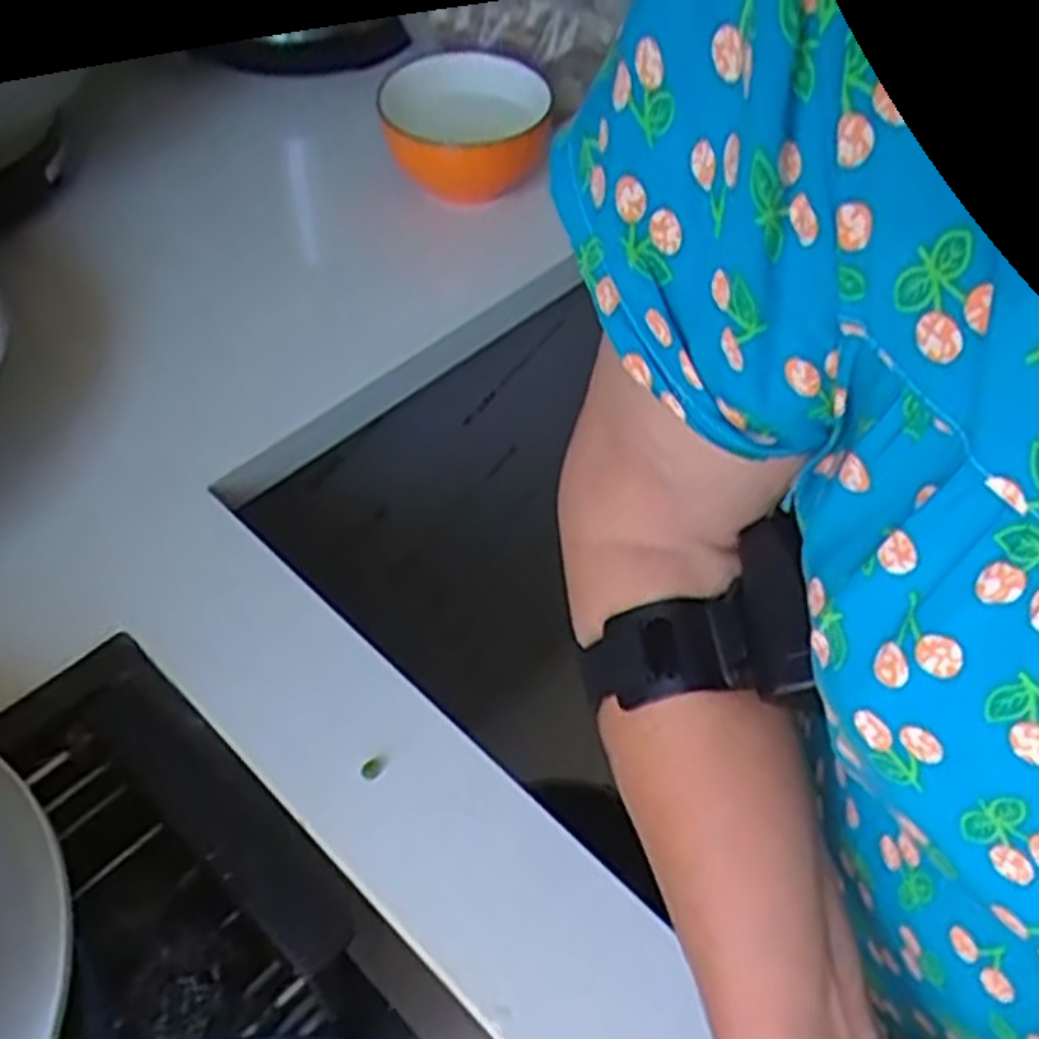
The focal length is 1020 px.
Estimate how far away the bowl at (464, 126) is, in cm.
79.5
